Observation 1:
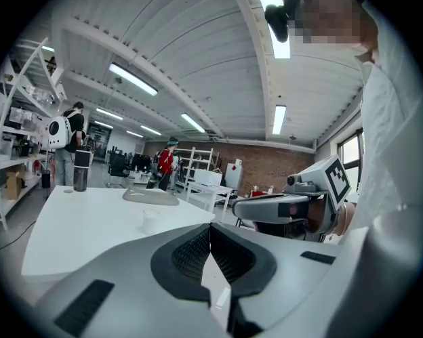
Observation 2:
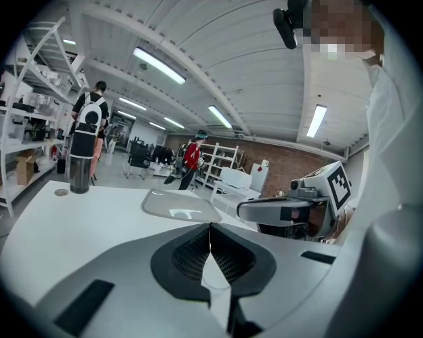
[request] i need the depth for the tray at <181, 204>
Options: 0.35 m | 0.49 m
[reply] 0.49 m
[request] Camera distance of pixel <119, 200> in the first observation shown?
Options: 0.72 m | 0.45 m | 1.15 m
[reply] 0.45 m
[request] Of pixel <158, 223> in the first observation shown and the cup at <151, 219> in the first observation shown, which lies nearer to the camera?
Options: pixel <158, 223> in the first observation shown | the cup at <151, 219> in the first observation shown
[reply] the cup at <151, 219> in the first observation shown
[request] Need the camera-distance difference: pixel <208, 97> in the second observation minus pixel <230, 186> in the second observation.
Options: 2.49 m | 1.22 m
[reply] 1.22 m
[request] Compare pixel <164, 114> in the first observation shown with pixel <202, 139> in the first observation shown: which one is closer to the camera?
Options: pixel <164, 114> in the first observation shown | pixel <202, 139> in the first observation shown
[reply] pixel <164, 114> in the first observation shown
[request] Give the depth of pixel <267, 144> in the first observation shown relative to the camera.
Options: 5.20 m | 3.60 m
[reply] 3.60 m
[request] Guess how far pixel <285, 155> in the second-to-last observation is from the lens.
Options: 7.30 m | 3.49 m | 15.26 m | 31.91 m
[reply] 3.49 m
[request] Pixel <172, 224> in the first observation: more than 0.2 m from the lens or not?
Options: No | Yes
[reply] Yes
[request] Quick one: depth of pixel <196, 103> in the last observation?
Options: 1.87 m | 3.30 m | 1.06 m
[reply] 3.30 m
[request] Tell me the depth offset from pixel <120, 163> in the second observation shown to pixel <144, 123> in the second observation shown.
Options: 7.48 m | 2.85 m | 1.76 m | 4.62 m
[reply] 1.76 m
